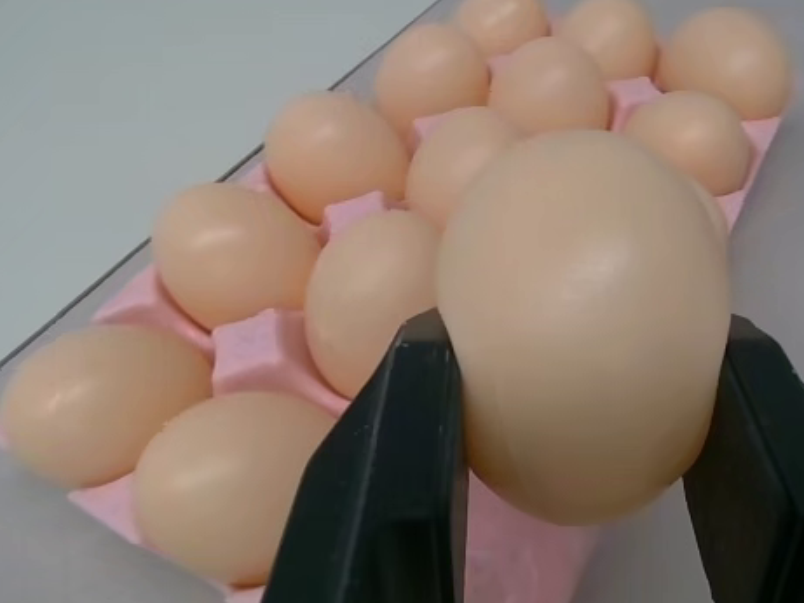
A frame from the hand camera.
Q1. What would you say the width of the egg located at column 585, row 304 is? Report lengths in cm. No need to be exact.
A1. Roughly 3cm.

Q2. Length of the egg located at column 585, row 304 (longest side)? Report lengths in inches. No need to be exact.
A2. I'd guess 2in.

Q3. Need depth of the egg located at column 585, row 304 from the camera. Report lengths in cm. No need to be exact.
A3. I'd say 7cm.

